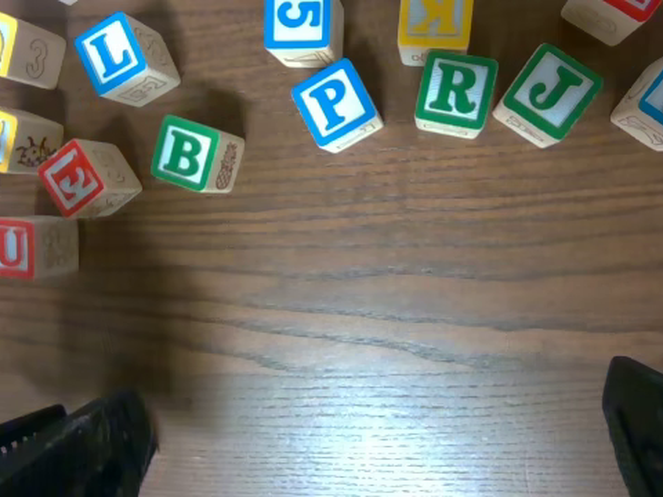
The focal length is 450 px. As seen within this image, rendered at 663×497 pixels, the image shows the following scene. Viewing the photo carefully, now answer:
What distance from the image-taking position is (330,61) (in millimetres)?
213

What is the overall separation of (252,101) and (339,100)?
0.061m

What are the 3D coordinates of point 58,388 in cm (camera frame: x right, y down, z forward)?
(-16.7, 8.6, 28.6)

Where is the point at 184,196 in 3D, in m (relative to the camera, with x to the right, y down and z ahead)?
(-0.080, -0.028, 0.252)

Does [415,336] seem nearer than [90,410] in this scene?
No

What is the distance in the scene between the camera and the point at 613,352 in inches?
8.28

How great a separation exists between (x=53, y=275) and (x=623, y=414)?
271 mm

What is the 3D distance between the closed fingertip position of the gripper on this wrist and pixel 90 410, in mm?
51

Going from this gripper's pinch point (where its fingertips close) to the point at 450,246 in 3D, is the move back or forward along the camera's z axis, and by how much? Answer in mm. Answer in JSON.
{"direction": "forward", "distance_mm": 128}

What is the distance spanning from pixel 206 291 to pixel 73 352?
97mm

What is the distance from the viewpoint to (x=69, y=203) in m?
0.233

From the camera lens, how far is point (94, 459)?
0.259ft

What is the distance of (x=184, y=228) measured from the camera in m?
0.254

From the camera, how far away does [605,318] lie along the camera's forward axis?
20.9 cm

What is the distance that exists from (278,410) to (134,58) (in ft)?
0.641

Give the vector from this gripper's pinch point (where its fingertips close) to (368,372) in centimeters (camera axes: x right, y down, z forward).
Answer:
(1.4, 3.2, 14.5)

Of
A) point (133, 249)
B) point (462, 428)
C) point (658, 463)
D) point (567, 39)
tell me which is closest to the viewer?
point (658, 463)

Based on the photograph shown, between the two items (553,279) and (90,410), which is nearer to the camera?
(90,410)

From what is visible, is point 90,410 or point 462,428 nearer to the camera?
point 90,410

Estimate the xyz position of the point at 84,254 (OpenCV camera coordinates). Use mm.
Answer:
(-143, 4, 270)

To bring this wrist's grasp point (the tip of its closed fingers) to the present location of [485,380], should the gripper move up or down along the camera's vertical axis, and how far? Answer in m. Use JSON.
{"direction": "down", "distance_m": 0.034}

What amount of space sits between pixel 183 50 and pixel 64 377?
20.7 cm

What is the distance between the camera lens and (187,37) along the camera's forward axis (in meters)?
0.240

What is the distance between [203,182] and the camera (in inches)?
8.48

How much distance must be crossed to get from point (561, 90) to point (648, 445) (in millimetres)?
145

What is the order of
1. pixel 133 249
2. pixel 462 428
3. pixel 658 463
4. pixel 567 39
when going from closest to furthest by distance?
pixel 658 463 → pixel 567 39 → pixel 462 428 → pixel 133 249

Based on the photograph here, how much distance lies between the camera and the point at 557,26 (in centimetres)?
20.0
